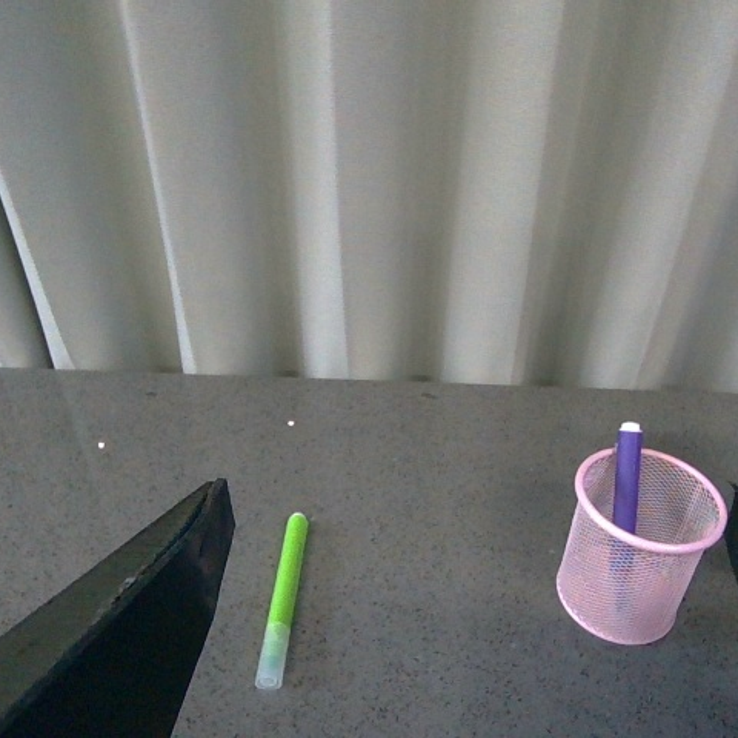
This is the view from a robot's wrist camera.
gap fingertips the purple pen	32cm
